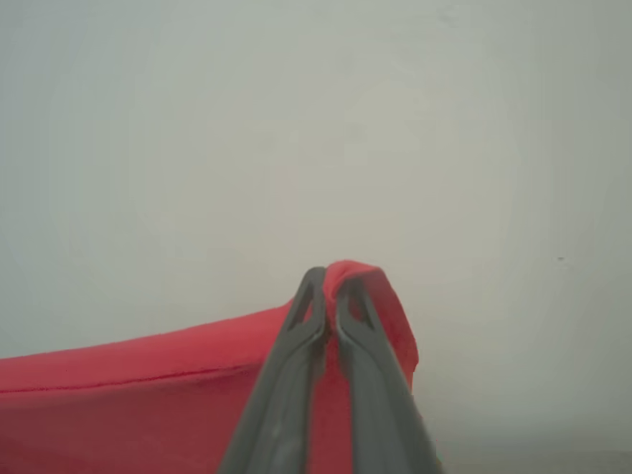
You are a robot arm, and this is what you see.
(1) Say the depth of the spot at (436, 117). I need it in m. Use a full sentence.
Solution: The spot at (436, 117) appears at a camera distance of 0.347 m.
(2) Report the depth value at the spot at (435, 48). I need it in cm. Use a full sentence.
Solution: The spot at (435, 48) lies at roughly 33.7 cm from the camera.
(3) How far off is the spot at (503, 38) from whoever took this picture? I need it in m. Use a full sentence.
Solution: The depth of the spot at (503, 38) is 0.320 m.
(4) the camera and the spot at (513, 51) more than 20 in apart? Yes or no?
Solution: No.
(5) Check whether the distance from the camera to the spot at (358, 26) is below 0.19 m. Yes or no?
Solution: No.
